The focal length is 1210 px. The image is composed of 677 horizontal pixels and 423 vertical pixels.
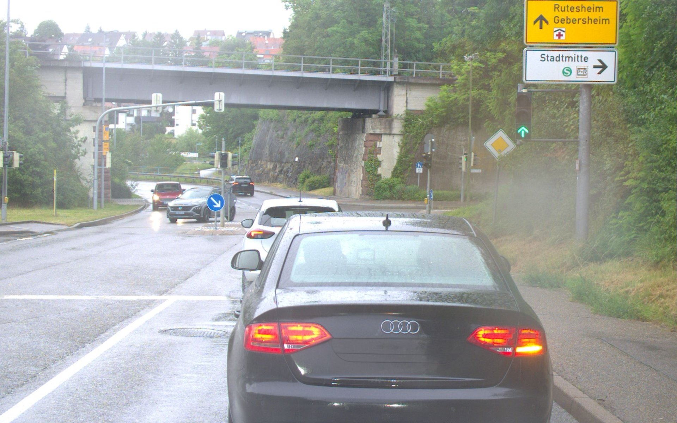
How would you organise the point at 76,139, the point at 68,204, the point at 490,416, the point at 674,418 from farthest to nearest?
the point at 76,139 → the point at 68,204 → the point at 674,418 → the point at 490,416

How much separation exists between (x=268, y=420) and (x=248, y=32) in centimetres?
3512

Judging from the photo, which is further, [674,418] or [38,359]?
[38,359]

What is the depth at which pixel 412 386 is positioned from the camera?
5785mm

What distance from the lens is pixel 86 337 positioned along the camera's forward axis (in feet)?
40.5

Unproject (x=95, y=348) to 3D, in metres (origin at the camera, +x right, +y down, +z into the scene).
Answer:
(-2.30, 1.34, 11.53)

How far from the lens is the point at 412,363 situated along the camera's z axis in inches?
230

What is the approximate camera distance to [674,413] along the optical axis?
803 cm

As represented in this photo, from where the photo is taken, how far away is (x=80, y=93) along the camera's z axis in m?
75.6

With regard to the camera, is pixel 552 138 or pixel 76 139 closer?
pixel 552 138

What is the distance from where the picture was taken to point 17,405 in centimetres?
845

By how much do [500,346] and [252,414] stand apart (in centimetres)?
124

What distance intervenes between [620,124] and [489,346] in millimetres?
18172

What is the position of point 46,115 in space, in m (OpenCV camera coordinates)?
(-15.70, -4.93, 65.37)

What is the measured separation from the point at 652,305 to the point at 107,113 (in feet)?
212

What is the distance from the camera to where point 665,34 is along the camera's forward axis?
2038 cm

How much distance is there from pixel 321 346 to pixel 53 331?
7777 mm

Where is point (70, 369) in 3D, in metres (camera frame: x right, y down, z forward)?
(-2.26, 1.37, 10.25)

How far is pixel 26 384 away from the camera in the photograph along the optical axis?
9.50 m

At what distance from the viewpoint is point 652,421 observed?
25.2 feet

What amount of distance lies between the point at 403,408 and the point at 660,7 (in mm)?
19443

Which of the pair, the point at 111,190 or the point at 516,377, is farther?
the point at 111,190

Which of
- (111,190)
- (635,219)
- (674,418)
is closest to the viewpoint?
(674,418)
